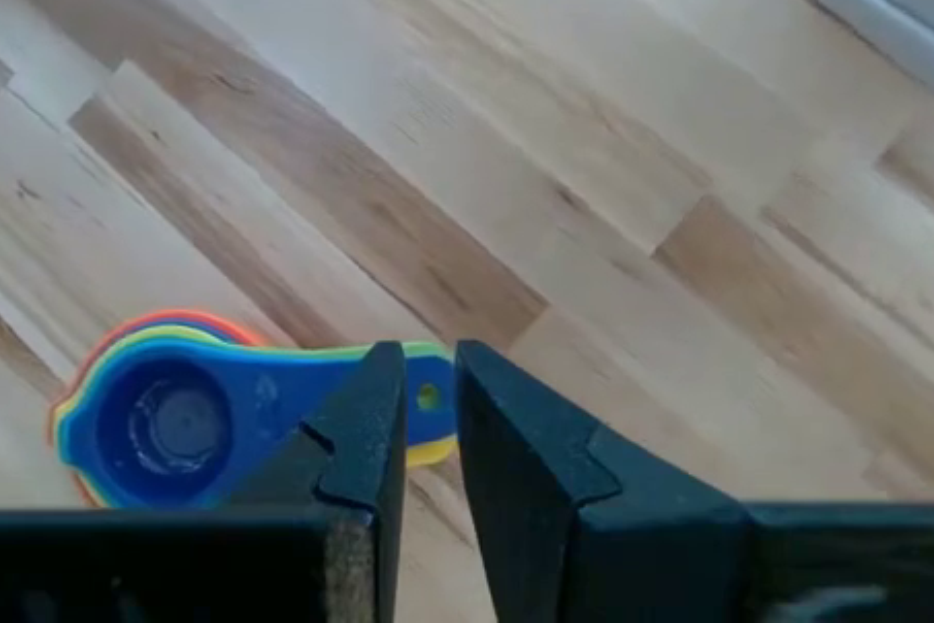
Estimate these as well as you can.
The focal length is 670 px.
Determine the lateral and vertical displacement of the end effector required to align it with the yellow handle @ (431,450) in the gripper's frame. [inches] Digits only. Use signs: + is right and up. [0.4, -3.6]
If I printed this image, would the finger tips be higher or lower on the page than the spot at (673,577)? higher
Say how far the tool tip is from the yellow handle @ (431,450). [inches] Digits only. 5.4
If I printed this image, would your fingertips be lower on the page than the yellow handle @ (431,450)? no
